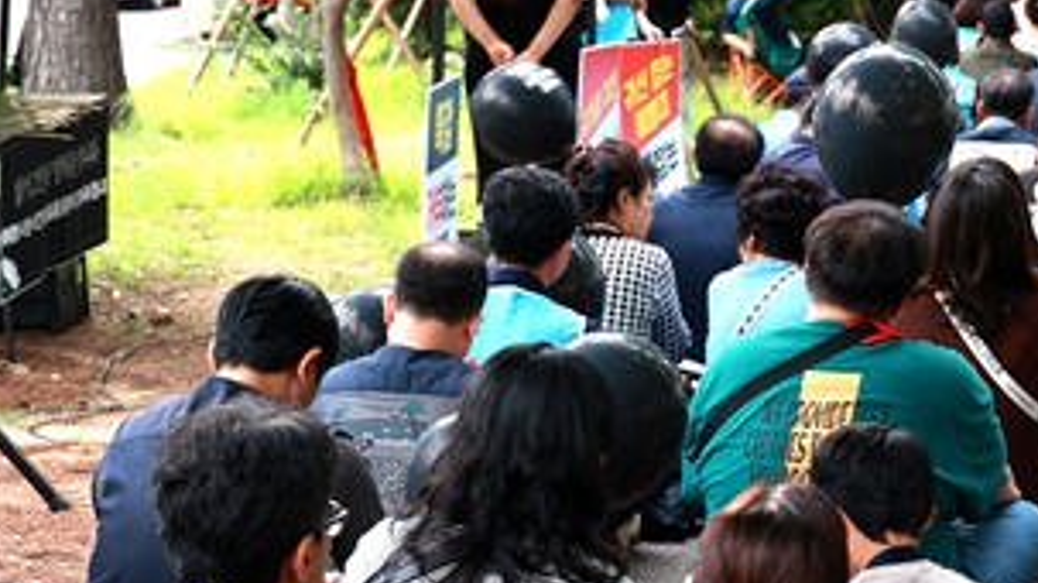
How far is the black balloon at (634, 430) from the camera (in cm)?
565.6
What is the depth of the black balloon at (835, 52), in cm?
1264.8
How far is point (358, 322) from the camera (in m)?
7.512
